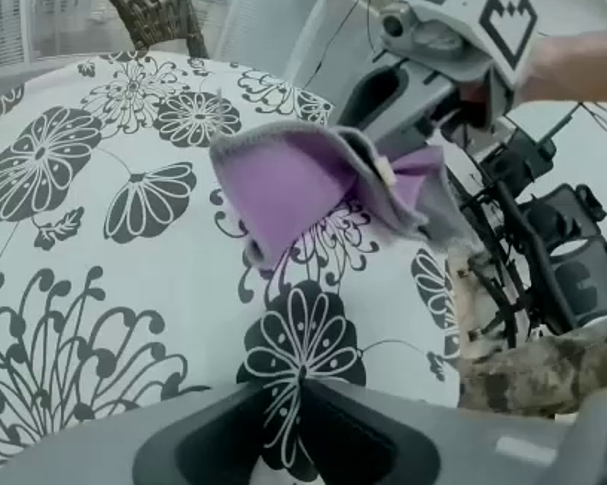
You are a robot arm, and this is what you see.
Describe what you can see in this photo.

A grey gripper, with a person's arm beside it, holds a purple cloth with grey edging above a white surface printed with dark flowers. The jaws of the camera's own gripper are at the bottom of the view. Part of a woven chair shows at the top, and there is black equipment and some camouflage-patterned material on the right.

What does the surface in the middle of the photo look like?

White with a dark floral print

the depth at the spot at pixel x=448, y=88? Give it in cm. Digits only.

12.3

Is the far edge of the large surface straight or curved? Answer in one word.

Curved

Where along the depth axis is the spot at x=73, y=268, counting from the camera? Give it in cm. Digits only.

7.2

